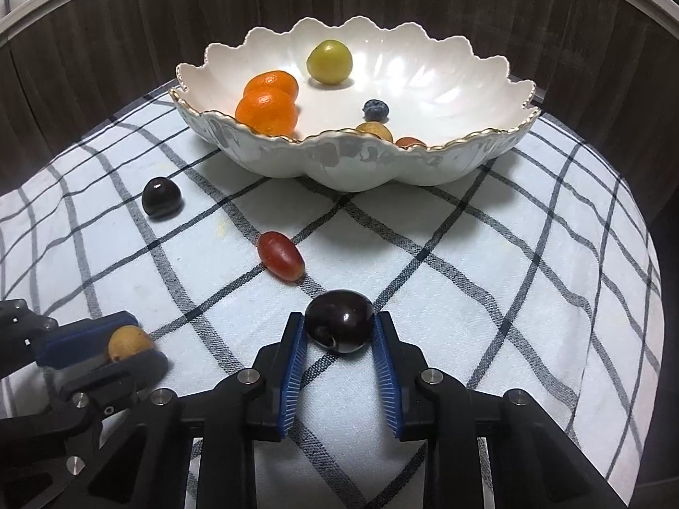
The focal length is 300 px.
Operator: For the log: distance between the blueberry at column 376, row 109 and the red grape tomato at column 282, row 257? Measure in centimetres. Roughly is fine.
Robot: around 15 cm
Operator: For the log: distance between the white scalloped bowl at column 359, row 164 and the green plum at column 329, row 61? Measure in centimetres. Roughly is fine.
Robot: around 19 cm
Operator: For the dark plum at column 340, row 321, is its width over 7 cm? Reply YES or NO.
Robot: NO
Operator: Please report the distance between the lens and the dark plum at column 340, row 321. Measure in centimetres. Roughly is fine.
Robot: around 11 cm
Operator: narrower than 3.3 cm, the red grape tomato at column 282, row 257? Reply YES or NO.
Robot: YES
